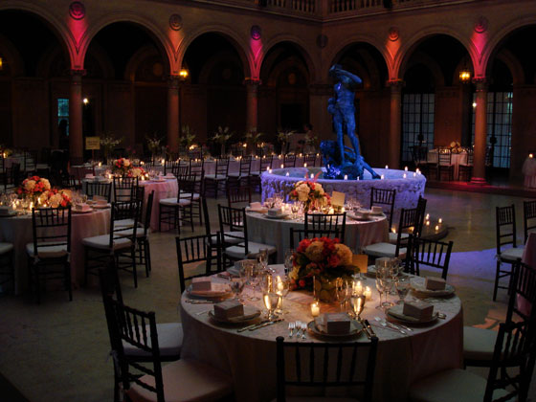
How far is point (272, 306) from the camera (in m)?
4.008
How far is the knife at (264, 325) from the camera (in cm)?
392.2
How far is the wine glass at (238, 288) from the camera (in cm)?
428.5
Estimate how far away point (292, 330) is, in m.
3.865
